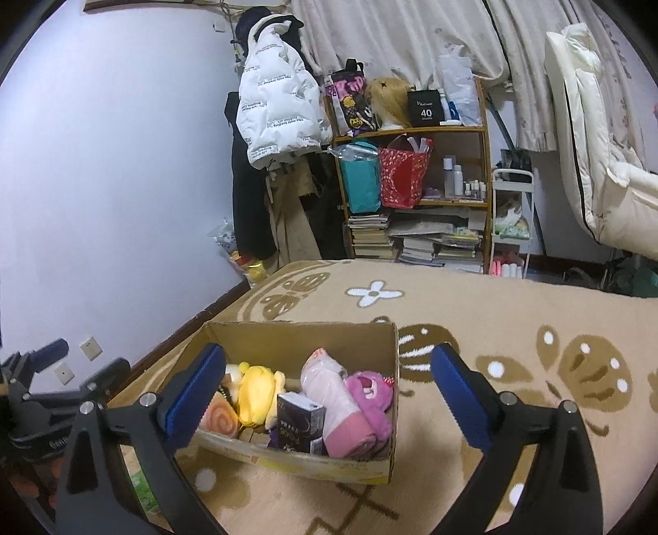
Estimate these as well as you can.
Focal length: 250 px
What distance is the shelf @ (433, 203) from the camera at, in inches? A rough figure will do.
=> 39
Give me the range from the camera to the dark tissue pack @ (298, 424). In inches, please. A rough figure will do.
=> 8
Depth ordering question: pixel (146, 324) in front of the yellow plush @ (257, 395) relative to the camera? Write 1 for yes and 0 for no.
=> 0
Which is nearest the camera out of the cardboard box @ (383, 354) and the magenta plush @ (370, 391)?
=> magenta plush
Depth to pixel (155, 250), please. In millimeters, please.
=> 976
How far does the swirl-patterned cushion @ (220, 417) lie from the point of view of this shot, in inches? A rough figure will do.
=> 9
